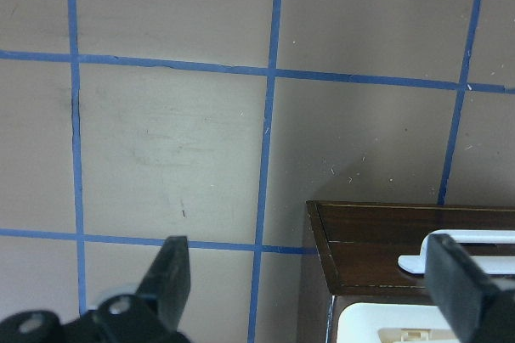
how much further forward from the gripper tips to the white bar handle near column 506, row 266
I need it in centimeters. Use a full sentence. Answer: Only counting the approach direction, the white bar handle near column 506, row 266 is forward of the fingertip plane by 20.8 centimeters.
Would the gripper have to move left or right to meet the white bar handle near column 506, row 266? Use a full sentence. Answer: In this image, the white bar handle near column 506, row 266 sits on the gripper's right.
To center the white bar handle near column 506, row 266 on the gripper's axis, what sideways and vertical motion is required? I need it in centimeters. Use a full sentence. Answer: The sideways and vertical offset from the gripper's axis to the white bar handle near column 506, row 266 is 20.5 centimeters right and 12.6 centimeters down.
